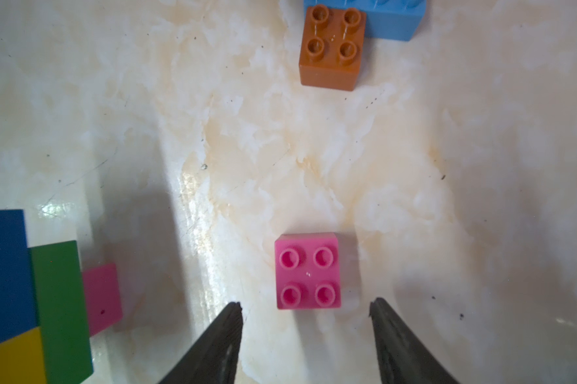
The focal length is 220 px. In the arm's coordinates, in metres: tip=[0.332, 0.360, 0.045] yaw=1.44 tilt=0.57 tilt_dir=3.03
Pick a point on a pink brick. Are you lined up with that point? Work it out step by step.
Pink brick: at (307, 271)
Spot straight below the gripper: (309, 303)
Gap right in the image ≈ -0.001 m
Gap up in the image ≈ 0.014 m
Image right, in the arm's axes = (cos(yaw), sin(yaw)) = (cos(1.44), sin(1.44)) = (0.130, 0.991)
Image up, in the arm's axes = (-sin(yaw), cos(yaw)) = (-0.991, 0.130)
Move = gap right × image right + gap up × image up = -0.001 × (0.130, 0.991) + 0.014 × (-0.991, 0.130) = (-0.014, 0.001) m
Goal = tip + move = (0.332, 0.360) + (-0.014, 0.001) = (0.318, 0.361) m
Length of the move = √((-0.014)² + 0.001²) = 0.014 m
Lined up (within 0.02 m)? 0.014 < 0.02, so yes
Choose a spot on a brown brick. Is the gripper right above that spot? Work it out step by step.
Brown brick: at (333, 48)
Spot straight below the gripper: (309, 303)
Gap right in the image ≈ 0.012 m
Gap up in the image ≈ 0.123 m
Image right, in the arm's axes = (cos(yaw), sin(yaw)) = (cos(1.44), sin(1.44)) = (0.130, 0.991)
Image up, in the arm's axes = (-sin(yaw), cos(yaw)) = (-0.991, 0.130)
Move = gap right × image right + gap up × image up = 0.012 × (0.130, 0.991) + 0.123 × (-0.991, 0.130) = (-0.120, 0.028) m
Goal = tip + move = (0.332, 0.360) + (-0.120, 0.028) = (0.212, 0.388) m
Length of the move = √((-0.120)² + 0.028²) = 0.123 m
Lined up (within 0.02 m)? 0.123 ≥ 0.02, so no
